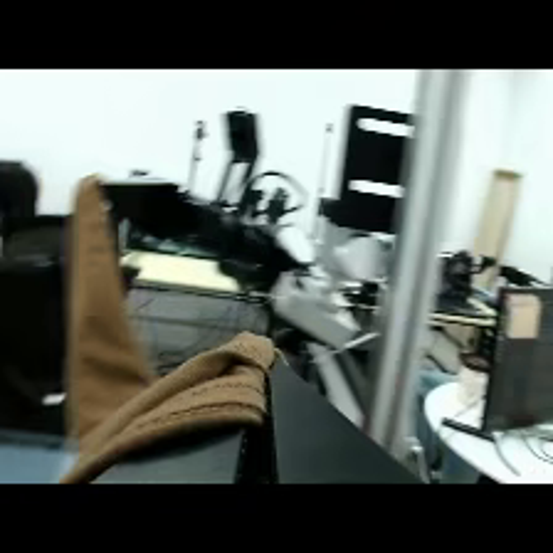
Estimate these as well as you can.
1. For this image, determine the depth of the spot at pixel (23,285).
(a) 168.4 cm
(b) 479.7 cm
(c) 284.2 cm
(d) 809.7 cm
(a) 168.4 cm
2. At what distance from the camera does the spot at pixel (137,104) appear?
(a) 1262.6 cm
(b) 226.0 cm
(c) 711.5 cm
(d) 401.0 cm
(d) 401.0 cm
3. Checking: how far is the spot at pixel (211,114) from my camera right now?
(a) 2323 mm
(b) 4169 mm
(b) 4169 mm
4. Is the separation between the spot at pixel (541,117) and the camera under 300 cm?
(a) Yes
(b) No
(b) No
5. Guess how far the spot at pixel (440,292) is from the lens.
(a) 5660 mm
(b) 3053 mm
(b) 3053 mm
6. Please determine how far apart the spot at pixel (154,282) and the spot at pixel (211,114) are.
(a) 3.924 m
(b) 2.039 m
(b) 2.039 m
